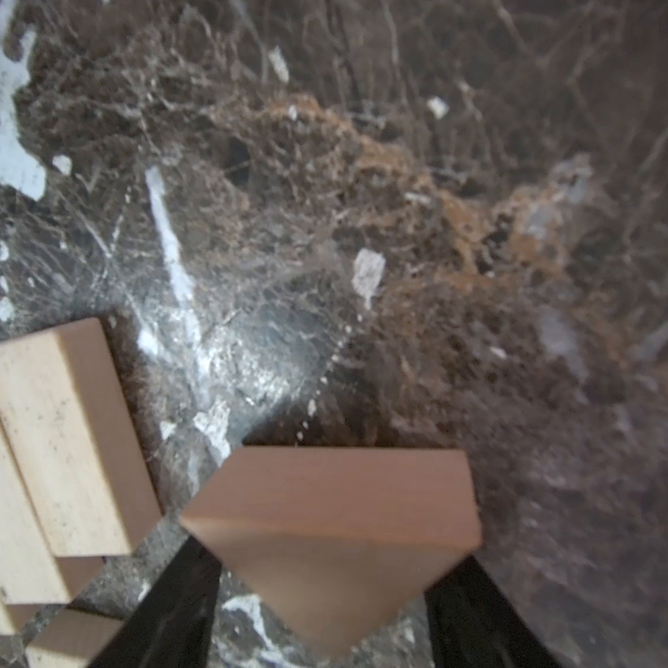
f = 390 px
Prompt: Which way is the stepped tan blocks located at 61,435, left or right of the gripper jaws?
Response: Going by the photo, left.

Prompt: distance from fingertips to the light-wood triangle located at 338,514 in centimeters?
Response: I'd put it at 3 centimetres.

